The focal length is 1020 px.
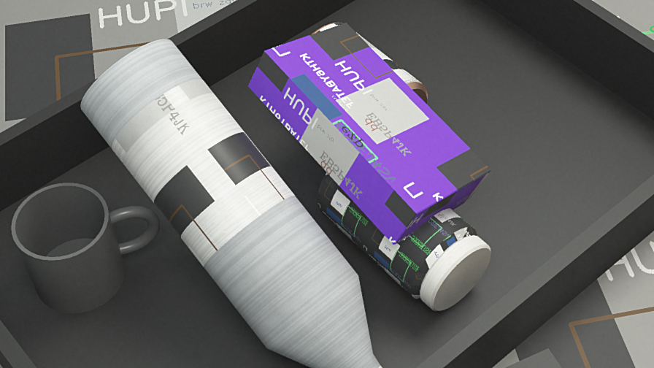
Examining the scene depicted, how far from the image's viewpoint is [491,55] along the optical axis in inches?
39.67

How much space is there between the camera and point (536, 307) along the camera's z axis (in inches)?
30.69

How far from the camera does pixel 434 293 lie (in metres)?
0.782

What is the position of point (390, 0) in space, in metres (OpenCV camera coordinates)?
(0.065, -0.190, 1.060)

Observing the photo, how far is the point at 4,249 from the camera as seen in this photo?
0.870m

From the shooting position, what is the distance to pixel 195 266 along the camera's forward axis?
2.811 ft

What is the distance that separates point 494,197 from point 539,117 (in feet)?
0.350

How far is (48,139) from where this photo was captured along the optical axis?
2.891ft

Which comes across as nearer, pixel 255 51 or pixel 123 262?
pixel 123 262

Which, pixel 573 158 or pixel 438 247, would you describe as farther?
pixel 573 158

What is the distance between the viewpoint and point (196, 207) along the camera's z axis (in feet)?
2.442

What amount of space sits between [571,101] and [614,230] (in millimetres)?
209

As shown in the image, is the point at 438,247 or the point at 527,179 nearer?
the point at 438,247

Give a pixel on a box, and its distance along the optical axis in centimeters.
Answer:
[368, 129], 79.1 centimeters

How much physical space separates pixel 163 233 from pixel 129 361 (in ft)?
0.409

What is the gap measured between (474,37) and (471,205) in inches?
8.36

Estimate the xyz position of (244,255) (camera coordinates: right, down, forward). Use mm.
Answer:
(-59, 51, 738)

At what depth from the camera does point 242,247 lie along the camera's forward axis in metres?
0.738
